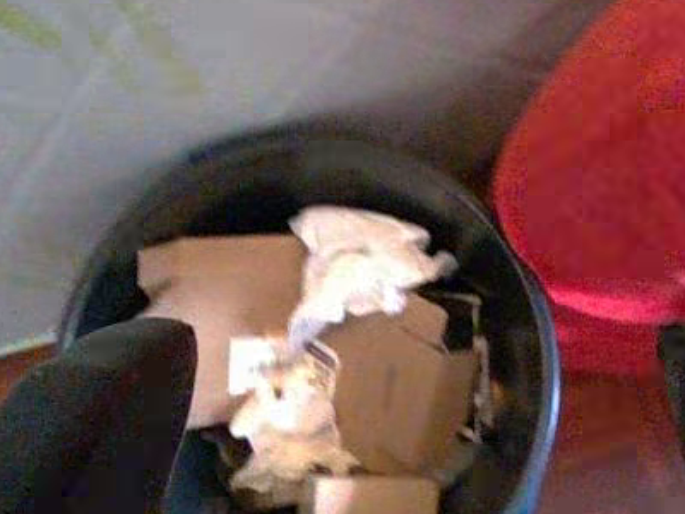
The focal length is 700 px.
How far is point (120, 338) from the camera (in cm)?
8.8
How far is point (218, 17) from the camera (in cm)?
34.3
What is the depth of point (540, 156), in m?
0.338
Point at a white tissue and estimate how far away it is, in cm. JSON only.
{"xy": [367, 257], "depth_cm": 47.2}
